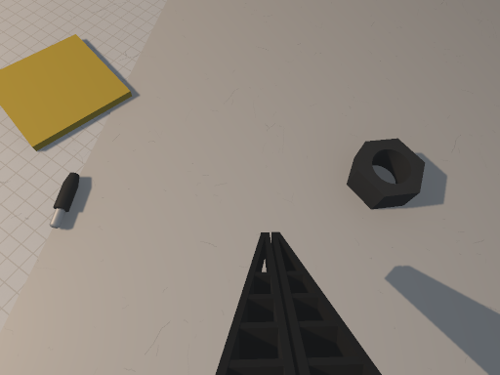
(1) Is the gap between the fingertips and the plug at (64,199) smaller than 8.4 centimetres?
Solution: no
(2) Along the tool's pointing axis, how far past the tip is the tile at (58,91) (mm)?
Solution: The forward distance from the fingertips along the tool axis to the tile at (58,91) is 122 millimetres.
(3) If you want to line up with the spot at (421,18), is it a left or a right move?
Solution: The spot at (421,18) lies to the gripper's right.
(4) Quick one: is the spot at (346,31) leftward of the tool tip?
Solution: no
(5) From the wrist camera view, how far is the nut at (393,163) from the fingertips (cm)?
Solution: The nut at (393,163) sits 12.7 centimetres from the gripper's fingertips.
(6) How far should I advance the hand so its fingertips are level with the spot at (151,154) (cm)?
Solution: In the gripper's forward direction, the gap from the tips to the spot at (151,154) measures 9.7 centimetres.
